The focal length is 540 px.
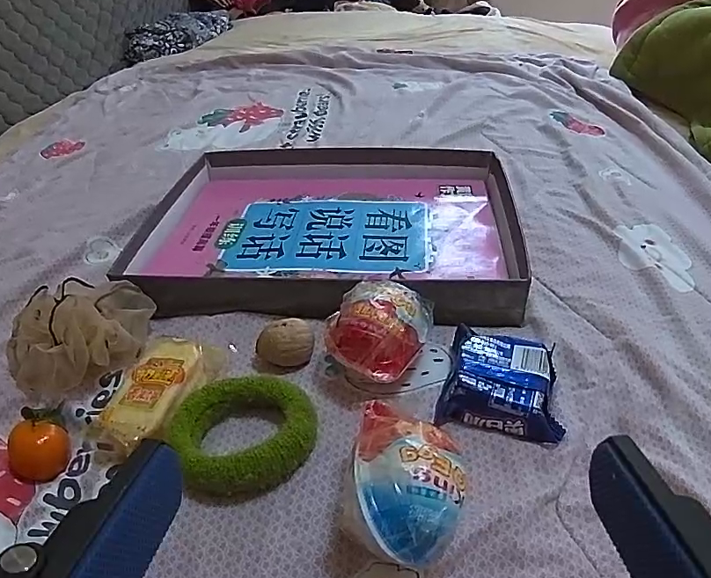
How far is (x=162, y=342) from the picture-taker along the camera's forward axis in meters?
0.313

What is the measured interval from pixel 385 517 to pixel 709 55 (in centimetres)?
77.7

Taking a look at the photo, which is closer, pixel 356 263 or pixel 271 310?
pixel 271 310

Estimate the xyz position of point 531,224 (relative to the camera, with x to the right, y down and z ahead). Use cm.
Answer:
(15.3, -5.6, 45.4)

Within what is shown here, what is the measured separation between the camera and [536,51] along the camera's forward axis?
42.98 inches

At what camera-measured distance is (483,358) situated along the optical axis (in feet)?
0.939

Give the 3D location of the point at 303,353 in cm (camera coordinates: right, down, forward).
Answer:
(-3.1, 3.7, 31.3)

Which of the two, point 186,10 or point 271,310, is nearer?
point 271,310

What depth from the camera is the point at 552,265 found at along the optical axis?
40.2 cm

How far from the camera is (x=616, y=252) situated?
0.409 m

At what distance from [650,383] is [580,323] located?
0.232 feet

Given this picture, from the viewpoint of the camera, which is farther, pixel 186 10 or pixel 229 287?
pixel 186 10

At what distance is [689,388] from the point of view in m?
0.271

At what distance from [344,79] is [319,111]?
0.141 metres

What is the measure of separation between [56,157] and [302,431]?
601mm

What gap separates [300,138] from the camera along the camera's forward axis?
631 millimetres

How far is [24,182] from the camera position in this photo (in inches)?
23.03

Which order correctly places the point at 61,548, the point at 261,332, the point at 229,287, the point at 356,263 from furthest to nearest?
the point at 356,263 → the point at 229,287 → the point at 261,332 → the point at 61,548

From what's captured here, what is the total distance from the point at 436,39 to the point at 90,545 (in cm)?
131.5

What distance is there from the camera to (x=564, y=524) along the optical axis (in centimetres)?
21.8

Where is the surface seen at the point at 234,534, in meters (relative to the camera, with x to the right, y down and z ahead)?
(-0.055, 0.109, 0.220)

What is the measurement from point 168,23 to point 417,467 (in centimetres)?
150.6

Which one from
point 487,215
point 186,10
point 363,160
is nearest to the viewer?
point 487,215
